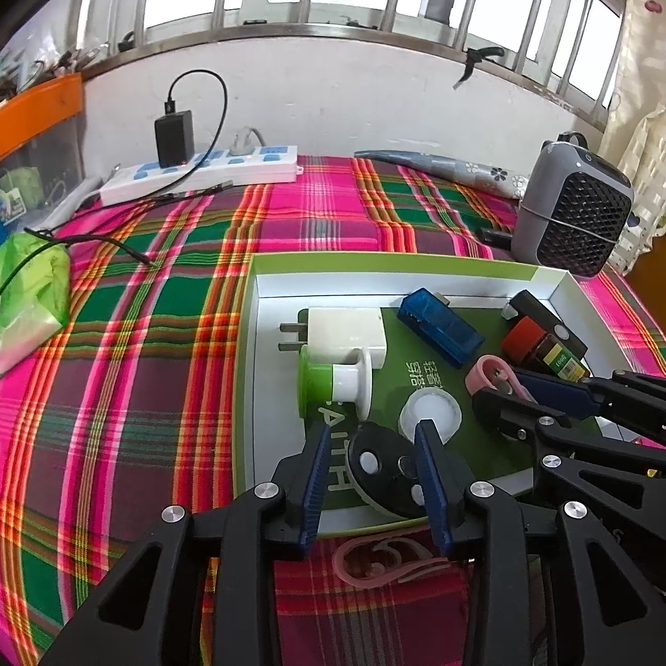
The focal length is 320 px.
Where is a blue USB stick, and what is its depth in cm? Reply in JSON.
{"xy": [438, 328], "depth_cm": 17.8}
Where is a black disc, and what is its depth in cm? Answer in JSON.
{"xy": [387, 477], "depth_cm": 11.8}
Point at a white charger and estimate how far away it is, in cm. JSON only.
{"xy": [346, 328], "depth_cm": 15.8}
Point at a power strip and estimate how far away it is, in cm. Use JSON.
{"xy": [202, 174], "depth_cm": 27.5}
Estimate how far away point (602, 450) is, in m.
0.087
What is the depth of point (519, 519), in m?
0.062
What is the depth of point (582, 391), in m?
0.137
